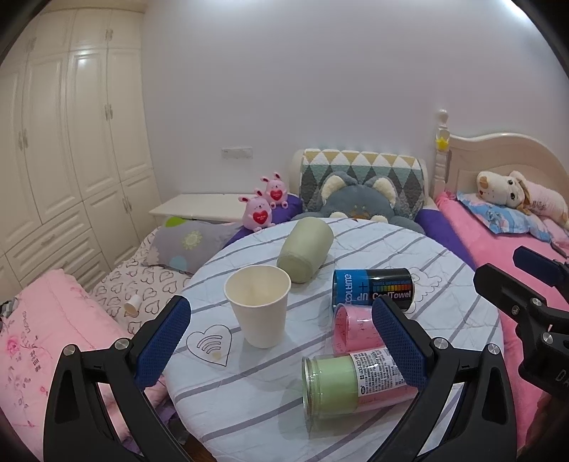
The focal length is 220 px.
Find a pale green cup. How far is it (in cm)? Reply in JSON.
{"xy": [305, 254], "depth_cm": 33.0}
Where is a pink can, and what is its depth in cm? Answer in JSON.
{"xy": [356, 334], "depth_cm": 19.5}
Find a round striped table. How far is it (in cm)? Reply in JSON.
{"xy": [445, 270], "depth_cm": 32.5}
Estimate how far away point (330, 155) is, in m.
1.106
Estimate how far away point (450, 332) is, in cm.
21.2
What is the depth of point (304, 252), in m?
0.332
